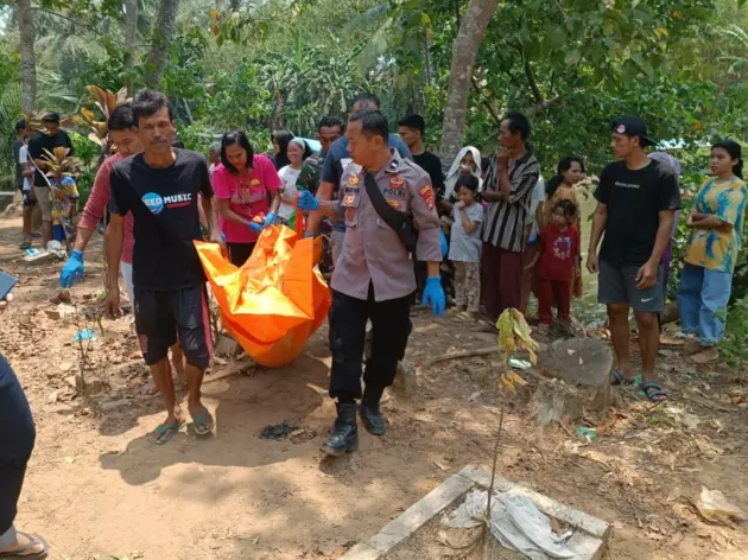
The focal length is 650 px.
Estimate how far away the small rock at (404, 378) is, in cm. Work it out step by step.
Endpoints: (410, 362), (401, 396)
True size: about 21.8 cm
Apparent size = sqrt((410 - 401)^2 + (396 - 362)^2) = 35 px
Depth = focal length * true size / apparent size = 650 * 21.8 / 35 = 404.9 cm
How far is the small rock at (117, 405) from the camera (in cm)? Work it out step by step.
Endpoints: (99, 408), (131, 402)
True size: about 20.5 cm
Apparent size = sqrt((131 - 99)^2 + (408 - 402)^2) = 33 px
Depth = focal length * true size / apparent size = 650 * 20.5 / 33 = 403.8 cm
